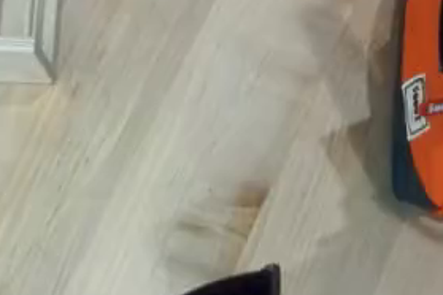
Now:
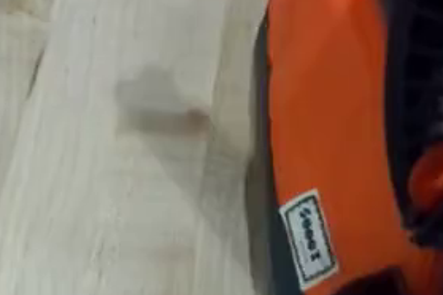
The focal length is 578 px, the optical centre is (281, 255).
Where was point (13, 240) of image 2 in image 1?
[211, 39]
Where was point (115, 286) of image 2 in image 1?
[264, 87]
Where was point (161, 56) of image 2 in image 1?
out of view
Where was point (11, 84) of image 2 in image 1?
out of view
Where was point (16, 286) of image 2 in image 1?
[206, 68]
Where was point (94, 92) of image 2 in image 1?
out of view
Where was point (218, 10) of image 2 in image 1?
out of view
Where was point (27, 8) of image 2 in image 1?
out of view
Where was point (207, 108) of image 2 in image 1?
out of view
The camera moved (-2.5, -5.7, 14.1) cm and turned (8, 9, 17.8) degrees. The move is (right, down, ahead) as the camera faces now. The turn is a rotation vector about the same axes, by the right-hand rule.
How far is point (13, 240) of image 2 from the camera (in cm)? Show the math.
Match in image 1: (211, 39)
Lens distortion: small
Corrected for the turn = (211, 39) rotated by (-8, -9, -17.8) degrees = (71, 165)
Shift in y = 165 - 240 = -75 px
Pixels from centre = 165 - 255 = -90 px
Depth = (focal length * move down - pixels from centre * move ahead) / shift = (578 * (-5.7) - (-90) * 14.1) / (-75) = (-3294.6 - (-1269)) / (-75) = -2025.6 / (-75) = 27.0 cm
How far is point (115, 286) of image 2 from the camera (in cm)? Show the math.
Match in image 1: (264, 87)
Lens distortion: small
Corrected for the turn = (264, 87) rotated by (-8, -9, -17.8) degrees = (137, 195)
Shift in y = 195 - 286 = -91 px
Pixels from centre = 195 - 255 = -60 px
Depth = (focal length * move down - pixels from centre * move ahead) / shift = (578 * (-5.7) - (-60) * 14.1) / (-91) = (-3294.6 - (-846)) / (-91) = -2448.6 / (-91) = 26.9 cm
